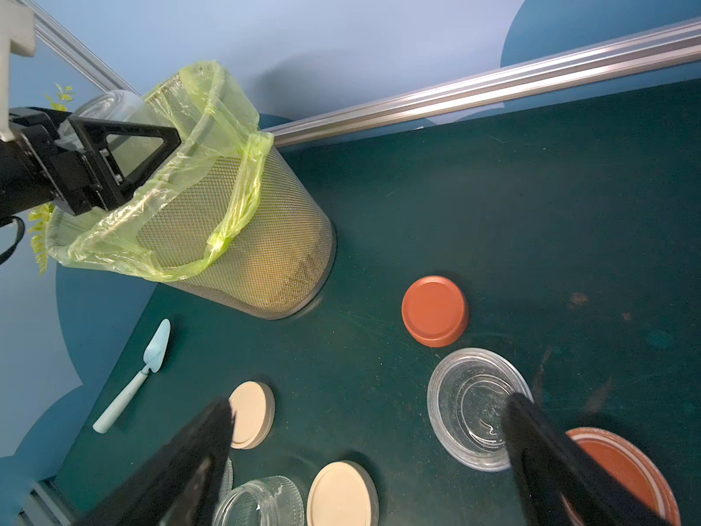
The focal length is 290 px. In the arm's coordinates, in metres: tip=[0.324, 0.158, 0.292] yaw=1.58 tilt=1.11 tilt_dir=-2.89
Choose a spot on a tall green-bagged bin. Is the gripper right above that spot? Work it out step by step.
Tall green-bagged bin: at (224, 231)
Where the gripper would land: (462, 444)
Offset right in the picture ≈ -0.195 m
Offset up in the picture ≈ 0.178 m
Picture right, in the arm's axes = (cos(yaw), sin(yaw)) = (cos(1.58), sin(1.58)) = (-0.009, 1.000)
Picture up, in the arm's axes = (-sin(yaw), cos(yaw)) = (-1.000, -0.009)
Move = offset right × picture right + offset up × picture up = -0.195 × (-0.009, 1.000) + 0.178 × (-1.000, -0.009) = (-0.176, -0.197) m
Target = tip + move = (0.324, 0.158) + (-0.176, -0.197) = (0.148, -0.039) m
Distance to move = √((-0.176)² + (-0.197)²) = 0.264 m
Lined up (within 0.02 m)? 0.264 ≥ 0.02, so no
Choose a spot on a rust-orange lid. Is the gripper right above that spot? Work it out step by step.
Rust-orange lid: at (618, 455)
Where the gripper would land: (462, 444)
Offset right in the picture ≈ 0.116 m
Offset up in the picture ≈ -0.005 m
Picture right, in the arm's axes = (cos(yaw), sin(yaw)) = (cos(1.58), sin(1.58)) = (-0.009, 1.000)
Picture up, in the arm's axes = (-sin(yaw), cos(yaw)) = (-1.000, -0.009)
Move = offset right × picture right + offset up × picture up = 0.116 × (-0.009, 1.000) + (-0.005) × (-1.000, -0.009) = (0.004, 0.116) m
Target = tip + move = (0.324, 0.158) + (0.004, 0.116) = (0.328, 0.274) m
Distance to move = √(0.004² + 0.116²) = 0.116 m
Lined up (within 0.02 m)? 0.116 ≥ 0.02, so no
